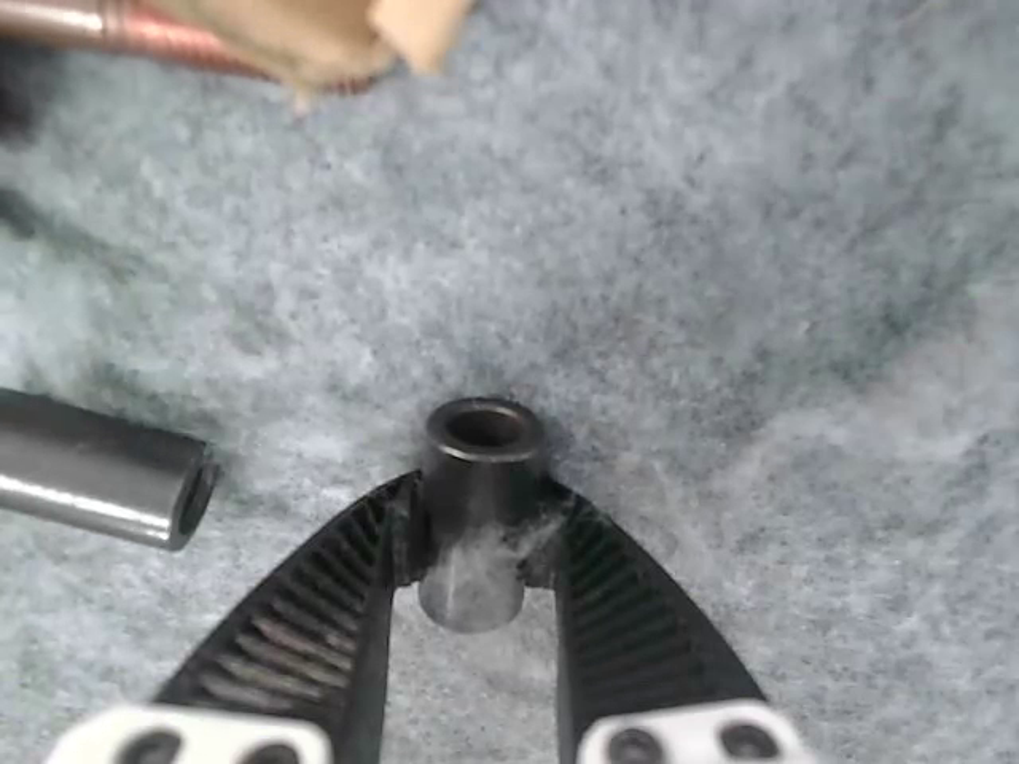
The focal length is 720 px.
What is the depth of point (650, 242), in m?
0.101
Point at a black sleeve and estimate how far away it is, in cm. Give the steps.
Location: (473, 532)
Endpoints: (487, 629), (503, 398)
Size in the image = √((503 - 487)² + (629 - 398)²) = 232 px
Physical size ≈ 3.7 cm
Distance from the camera = focal length × physical size / size in the image = 720 × 3.7 / 232 = 11.5 cm
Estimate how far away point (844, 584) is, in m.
0.127
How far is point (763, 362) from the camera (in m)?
0.108
